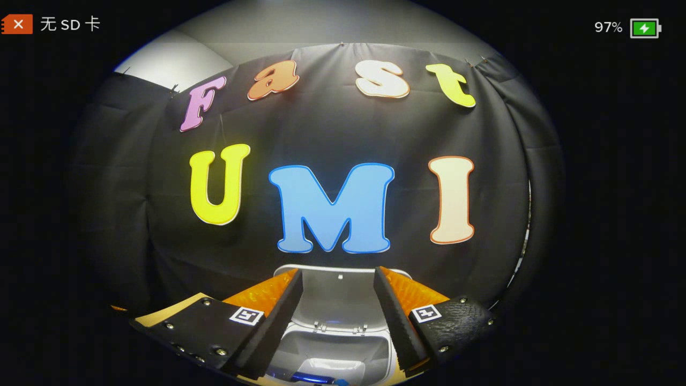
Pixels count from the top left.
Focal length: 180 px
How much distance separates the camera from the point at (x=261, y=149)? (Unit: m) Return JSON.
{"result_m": 0.468}
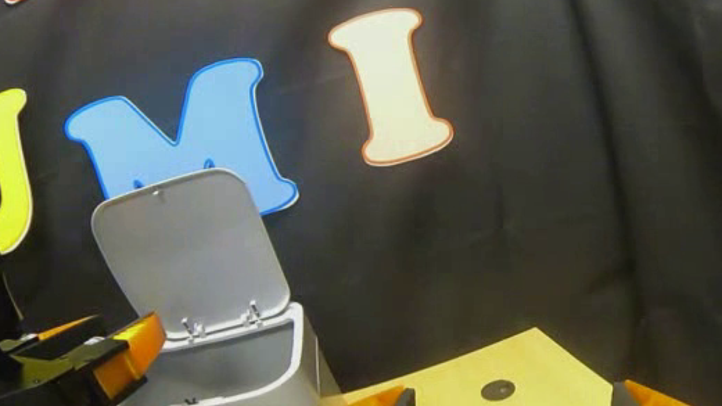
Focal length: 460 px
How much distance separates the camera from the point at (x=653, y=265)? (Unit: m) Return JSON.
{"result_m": 0.706}
